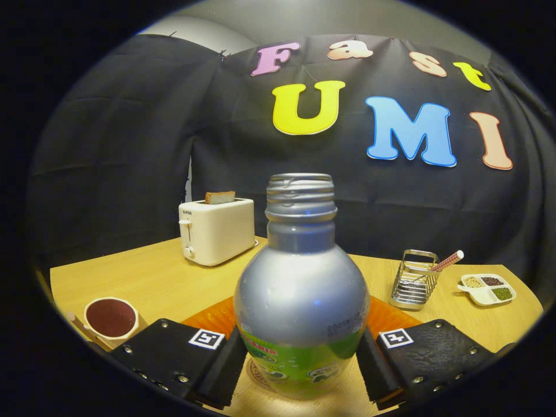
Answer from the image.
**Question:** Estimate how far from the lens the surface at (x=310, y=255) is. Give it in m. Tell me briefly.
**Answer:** It's roughly 0.074 m from the lens.

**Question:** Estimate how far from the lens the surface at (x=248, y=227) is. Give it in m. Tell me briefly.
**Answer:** It's roughly 0.532 m from the lens.

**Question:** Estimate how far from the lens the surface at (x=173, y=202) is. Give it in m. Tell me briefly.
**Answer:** It's roughly 0.870 m from the lens.

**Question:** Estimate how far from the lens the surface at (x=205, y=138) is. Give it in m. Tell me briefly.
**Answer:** It's roughly 0.879 m from the lens.

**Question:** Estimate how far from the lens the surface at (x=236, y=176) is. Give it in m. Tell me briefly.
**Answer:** It's roughly 0.791 m from the lens.

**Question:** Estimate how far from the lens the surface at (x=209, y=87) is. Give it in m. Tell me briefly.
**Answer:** It's roughly 0.866 m from the lens.

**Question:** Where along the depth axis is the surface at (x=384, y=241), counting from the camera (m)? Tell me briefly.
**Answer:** 0.523 m.

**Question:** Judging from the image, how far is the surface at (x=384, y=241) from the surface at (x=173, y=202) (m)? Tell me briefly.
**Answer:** Looks like 0.949 m.

